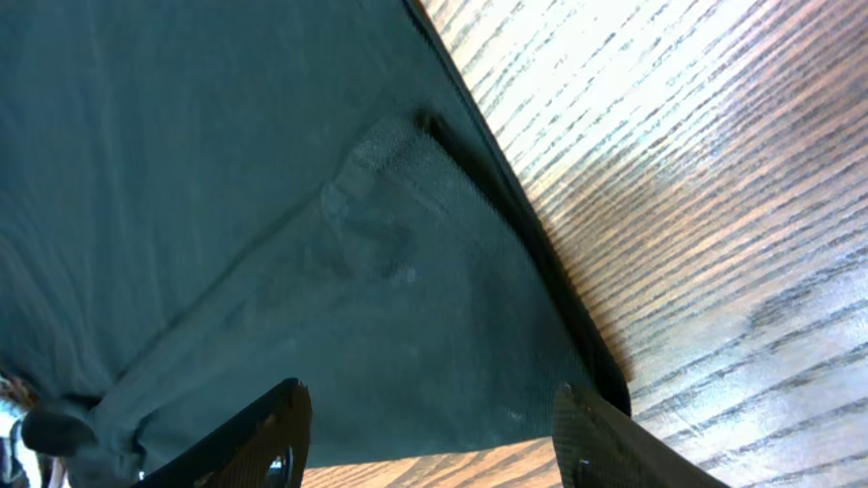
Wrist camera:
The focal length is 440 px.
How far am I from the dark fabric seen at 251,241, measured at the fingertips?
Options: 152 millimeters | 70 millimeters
152 millimeters
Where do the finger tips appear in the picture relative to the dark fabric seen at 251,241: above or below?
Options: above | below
below
